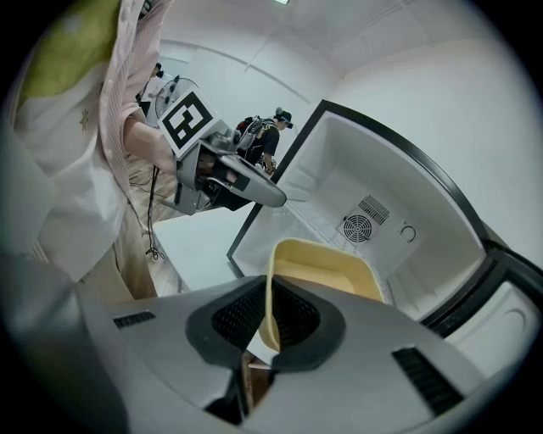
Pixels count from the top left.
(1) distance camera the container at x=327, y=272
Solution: 16.0cm
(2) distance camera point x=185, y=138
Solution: 11.3cm
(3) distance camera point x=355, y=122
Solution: 15.7cm
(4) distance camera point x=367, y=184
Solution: 31.5cm
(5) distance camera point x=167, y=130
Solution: 11.0cm
